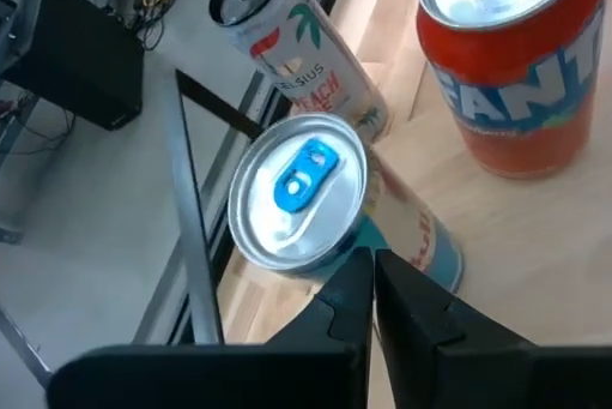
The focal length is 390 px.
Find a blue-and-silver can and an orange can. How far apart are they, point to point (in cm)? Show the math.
Blue-and-silver can: at (322, 203), depth ~ 11.3 cm
Orange can: at (510, 29), depth ~ 12.1 cm
Offset in the image plane ~ 8.0 cm
Depth offset = 12.1 - 11.3 = 0.8 cm
Straight-line distance = sqrt(offset in the image plane**2 + depth offset**2) = sqrt(8.0**2 + 0.8**2) = 8.0 cm
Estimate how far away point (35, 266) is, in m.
2.143
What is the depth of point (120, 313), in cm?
169.2
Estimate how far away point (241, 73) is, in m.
1.838
